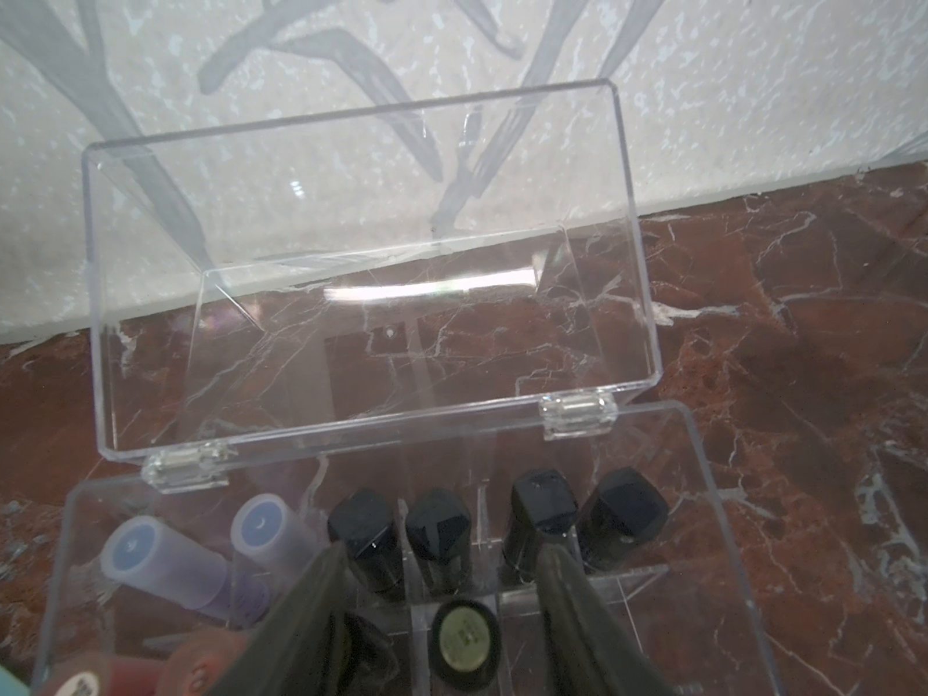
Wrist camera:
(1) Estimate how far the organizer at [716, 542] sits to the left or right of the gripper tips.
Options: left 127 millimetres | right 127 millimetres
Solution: right 127 millimetres
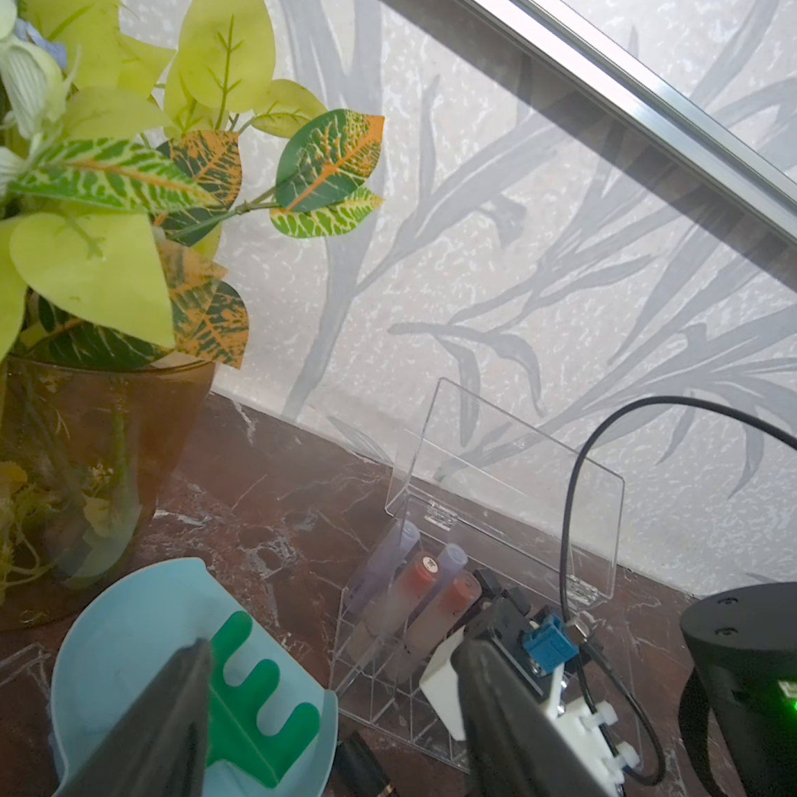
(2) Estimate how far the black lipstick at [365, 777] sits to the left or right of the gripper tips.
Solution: right 18 millimetres
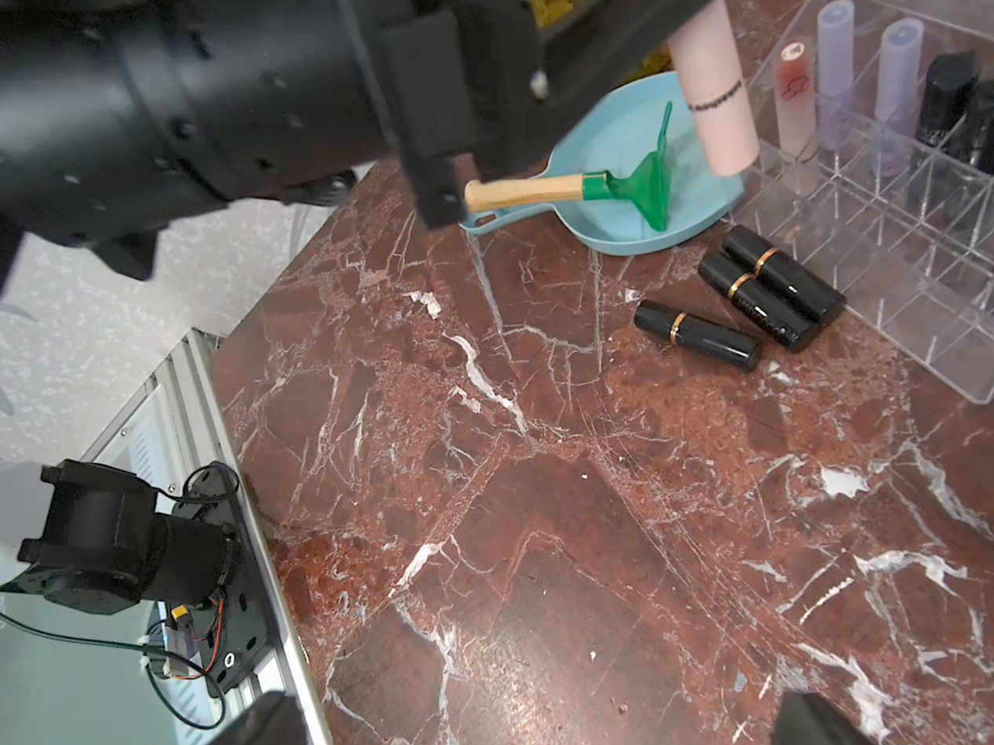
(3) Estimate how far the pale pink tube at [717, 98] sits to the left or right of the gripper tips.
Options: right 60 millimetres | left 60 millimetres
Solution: right 60 millimetres
